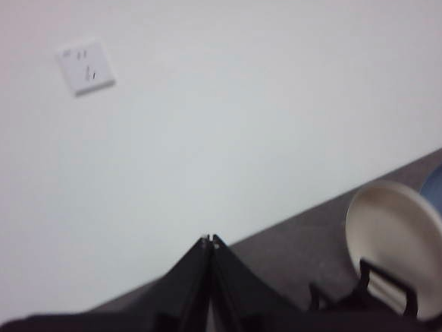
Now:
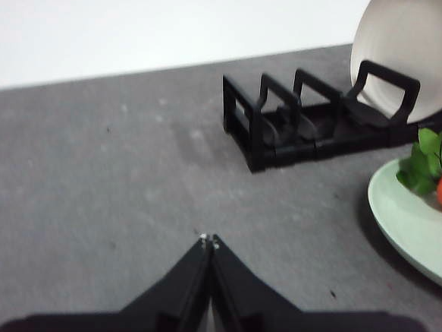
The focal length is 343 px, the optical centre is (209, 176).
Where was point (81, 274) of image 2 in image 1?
out of view
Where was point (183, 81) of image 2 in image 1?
hidden
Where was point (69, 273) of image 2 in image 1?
out of view
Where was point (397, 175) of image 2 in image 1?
out of view
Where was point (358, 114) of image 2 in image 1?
[374, 309]
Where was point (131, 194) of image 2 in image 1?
out of view
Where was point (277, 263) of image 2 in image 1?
out of view
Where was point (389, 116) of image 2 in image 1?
[401, 313]
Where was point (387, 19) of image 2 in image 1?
[368, 222]
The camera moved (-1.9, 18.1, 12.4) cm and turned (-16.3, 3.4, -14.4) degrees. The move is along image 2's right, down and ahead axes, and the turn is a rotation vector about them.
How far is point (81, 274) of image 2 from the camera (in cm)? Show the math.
Same point in image 1: out of view, so can't triangulate
Depth by eye ≈ 27.6 cm
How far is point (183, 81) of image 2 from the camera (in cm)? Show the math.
Same point in image 1: hidden, so can't triangulate
Depth by eye ≈ 65.8 cm
